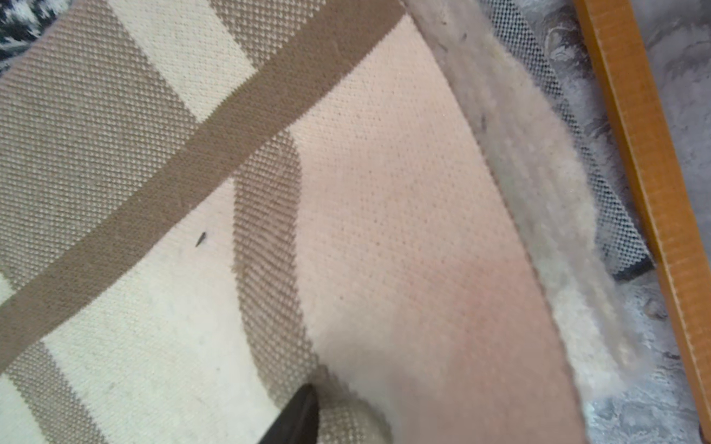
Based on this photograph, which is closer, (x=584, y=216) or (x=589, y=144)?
(x=584, y=216)

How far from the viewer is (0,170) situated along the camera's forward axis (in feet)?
0.518

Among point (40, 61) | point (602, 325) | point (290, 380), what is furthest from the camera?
point (40, 61)

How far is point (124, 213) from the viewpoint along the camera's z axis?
0.143 meters

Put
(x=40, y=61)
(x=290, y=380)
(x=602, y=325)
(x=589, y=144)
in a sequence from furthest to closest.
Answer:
(x=589, y=144)
(x=40, y=61)
(x=602, y=325)
(x=290, y=380)

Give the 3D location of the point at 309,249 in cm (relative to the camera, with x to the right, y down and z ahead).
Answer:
(-1.1, 0.6, 9.9)

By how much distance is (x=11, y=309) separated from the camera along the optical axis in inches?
6.90

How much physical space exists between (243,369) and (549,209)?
0.112 m

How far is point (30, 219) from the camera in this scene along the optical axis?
0.158 m

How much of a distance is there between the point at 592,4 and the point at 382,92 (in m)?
0.121

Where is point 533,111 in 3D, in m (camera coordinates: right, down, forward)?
(0.072, -0.042, 0.137)

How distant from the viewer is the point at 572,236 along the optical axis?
12.4 cm

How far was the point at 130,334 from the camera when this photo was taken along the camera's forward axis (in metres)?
0.148

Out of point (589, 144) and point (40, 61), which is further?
point (589, 144)

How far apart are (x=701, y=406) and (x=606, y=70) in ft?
0.498

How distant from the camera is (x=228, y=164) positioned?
12.5 cm

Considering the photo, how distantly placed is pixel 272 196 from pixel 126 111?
0.067 m

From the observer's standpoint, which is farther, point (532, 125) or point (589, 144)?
point (589, 144)

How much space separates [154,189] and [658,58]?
0.745 ft

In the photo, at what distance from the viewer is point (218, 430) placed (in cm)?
13.1

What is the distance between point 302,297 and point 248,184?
4.1cm

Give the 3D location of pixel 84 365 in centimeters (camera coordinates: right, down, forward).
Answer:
(-10.4, 5.2, 16.1)

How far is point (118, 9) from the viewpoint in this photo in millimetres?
133
